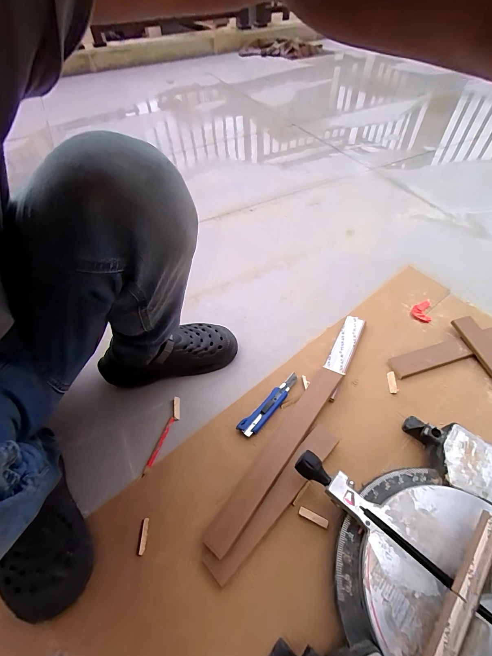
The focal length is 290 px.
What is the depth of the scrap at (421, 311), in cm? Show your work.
Edges: (425, 300), (425, 323)
Physical size parallel to the image plane ~ 6.0 cm
Size in pixels = 323 - 300 = 23 px
Distance from the camera = focal length * physical size / size in pixels = 290 * 6.0 / 23 = 75.7 cm
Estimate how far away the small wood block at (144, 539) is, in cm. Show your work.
Edges: (146, 517), (140, 556)
Physical size parallel to the image plane ~ 6.6 cm
Size in pixels = sqrt((146 - 140)**2 + (556 - 517)**2) = 39 px
Distance from the camera = focal length * physical size / size in pixels = 290 * 6.6 / 39 = 49.1 cm
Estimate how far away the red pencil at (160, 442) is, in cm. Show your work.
Edges: (173, 417), (143, 476)
Physical size parallel to the image plane ~ 13.4 cm
Size in pixels = sqrt((173 - 143)**2 + (476 - 417)**2) = 66 px
Distance from the camera = focal length * physical size / size in pixels = 290 * 13.4 / 66 = 58.9 cm
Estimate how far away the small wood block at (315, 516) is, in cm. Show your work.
Edges: (298, 509), (328, 526)
Physical size parallel to the image plane ~ 5.8 cm
Size in pixels = sqrt((328 - 298)**2 + (526 - 509)**2) = 34 px
Distance from the camera = focal length * physical size / size in pixels = 290 * 5.8 / 34 = 49.5 cm
